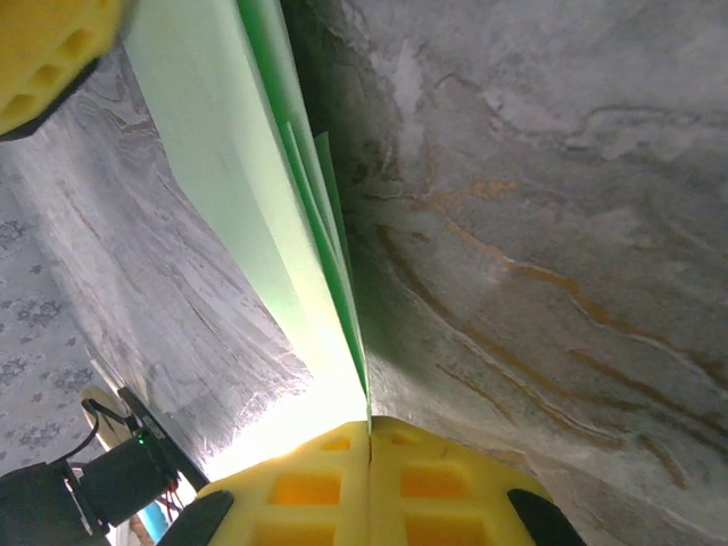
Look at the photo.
How much distance separates the camera from the spot at pixel (462,486)?
Roughly 0.069 metres.
Please tell me the depth of the spot at pixel (536,61) as seen from the camera.
Roughly 0.053 metres.
In the actual world, the spot at pixel (671,468) is how far from the spot at pixel (625,306)?
Roughly 0.025 metres.
